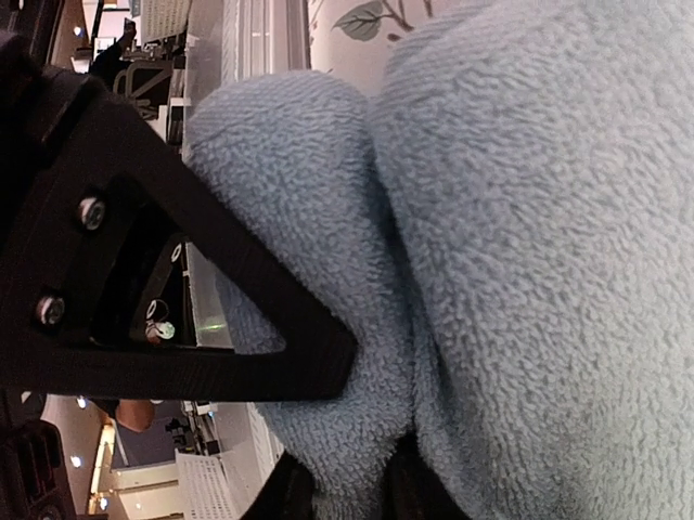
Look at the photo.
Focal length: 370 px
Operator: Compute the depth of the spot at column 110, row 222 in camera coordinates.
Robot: 2.6 inches.
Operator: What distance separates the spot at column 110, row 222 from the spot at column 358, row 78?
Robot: 3.4 inches.
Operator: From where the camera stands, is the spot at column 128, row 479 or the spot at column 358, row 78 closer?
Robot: The spot at column 358, row 78.
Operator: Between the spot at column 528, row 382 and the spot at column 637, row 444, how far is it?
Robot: 0.9 inches.
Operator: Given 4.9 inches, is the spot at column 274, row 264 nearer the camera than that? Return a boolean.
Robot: True
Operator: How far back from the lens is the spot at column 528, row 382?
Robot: 2.2 inches.
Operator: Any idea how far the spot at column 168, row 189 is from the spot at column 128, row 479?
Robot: 168.3 inches.
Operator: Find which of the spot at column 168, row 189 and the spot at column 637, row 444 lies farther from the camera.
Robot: The spot at column 168, row 189.
